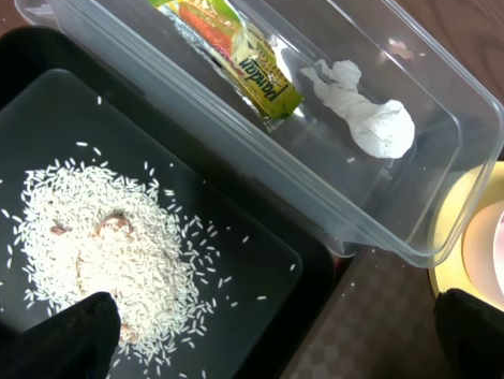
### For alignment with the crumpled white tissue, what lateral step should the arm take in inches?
right: 3.0 inches

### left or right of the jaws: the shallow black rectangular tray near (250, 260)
left

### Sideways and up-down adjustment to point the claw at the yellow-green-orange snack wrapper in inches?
left: 1.1 inches and up: 1.5 inches

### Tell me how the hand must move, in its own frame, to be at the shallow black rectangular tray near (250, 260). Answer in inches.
left: 0.8 inches, down: 4.1 inches and forward: 6.1 inches

